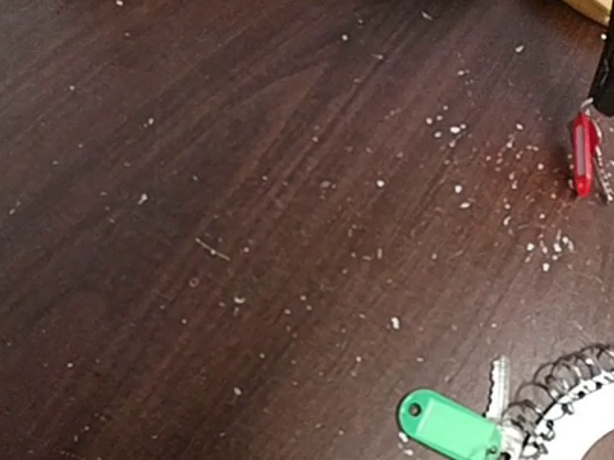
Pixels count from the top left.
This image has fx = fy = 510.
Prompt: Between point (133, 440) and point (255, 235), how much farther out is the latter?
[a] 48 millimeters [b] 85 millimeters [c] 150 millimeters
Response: [a]

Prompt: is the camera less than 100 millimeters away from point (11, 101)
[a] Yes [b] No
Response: [b]

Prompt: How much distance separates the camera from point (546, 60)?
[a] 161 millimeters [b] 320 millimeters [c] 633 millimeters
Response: [b]

